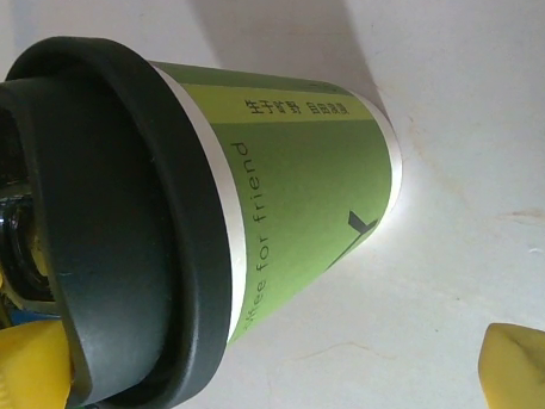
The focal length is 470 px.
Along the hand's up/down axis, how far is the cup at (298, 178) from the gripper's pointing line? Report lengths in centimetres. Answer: up: 2.2
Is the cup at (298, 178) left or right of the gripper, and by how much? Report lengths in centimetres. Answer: right: 0.5
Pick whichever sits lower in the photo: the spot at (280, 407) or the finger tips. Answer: the spot at (280, 407)
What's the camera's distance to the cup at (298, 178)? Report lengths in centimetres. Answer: 11.1
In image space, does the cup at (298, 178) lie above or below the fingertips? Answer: above
